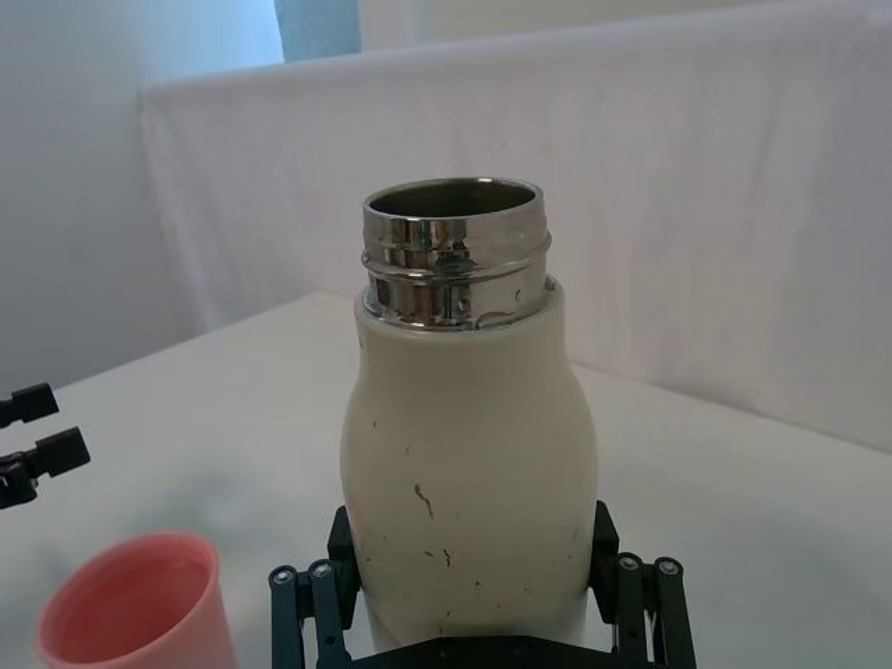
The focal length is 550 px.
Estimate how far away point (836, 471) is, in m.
0.389
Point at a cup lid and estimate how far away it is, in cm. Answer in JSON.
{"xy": [131, 622], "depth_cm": 25.1}
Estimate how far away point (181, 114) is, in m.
0.811
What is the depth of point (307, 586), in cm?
14.6
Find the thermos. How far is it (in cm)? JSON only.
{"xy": [467, 474], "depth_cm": 11.8}
